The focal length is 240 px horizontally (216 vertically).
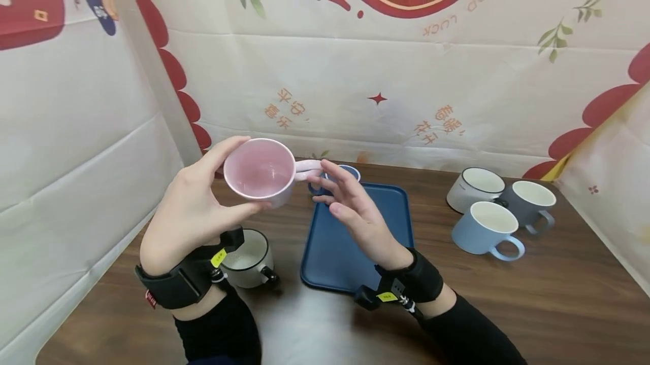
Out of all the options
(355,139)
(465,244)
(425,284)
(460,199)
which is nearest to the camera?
(425,284)

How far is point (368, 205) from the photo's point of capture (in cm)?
28.6

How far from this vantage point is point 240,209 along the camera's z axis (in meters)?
0.255

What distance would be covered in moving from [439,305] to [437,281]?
0.035 m

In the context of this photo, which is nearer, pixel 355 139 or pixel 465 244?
pixel 465 244

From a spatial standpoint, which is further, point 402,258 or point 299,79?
point 299,79

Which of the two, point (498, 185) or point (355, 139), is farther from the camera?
point (355, 139)

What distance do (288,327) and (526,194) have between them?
0.555 meters

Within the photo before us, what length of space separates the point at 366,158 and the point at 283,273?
1.366 feet

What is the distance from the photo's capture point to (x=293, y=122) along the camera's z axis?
0.628 metres

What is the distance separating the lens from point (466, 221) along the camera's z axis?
0.478m

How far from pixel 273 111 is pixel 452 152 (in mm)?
484

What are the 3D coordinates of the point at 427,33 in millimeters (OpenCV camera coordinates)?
(206, -303, 443)

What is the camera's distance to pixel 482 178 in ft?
1.725

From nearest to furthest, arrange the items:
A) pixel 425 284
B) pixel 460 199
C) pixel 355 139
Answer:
pixel 425 284, pixel 460 199, pixel 355 139

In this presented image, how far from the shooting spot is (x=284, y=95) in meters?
0.570

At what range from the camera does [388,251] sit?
27.7cm

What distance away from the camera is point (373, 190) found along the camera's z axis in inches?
23.38

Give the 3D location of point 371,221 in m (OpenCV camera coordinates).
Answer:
(0.064, 0.049, 0.278)

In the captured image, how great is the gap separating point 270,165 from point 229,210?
9.7 cm

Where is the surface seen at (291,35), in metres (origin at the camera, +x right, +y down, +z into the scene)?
(-0.047, -0.321, 0.475)

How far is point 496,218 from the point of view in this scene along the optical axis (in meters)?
0.445

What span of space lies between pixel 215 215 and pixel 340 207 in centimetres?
12.9
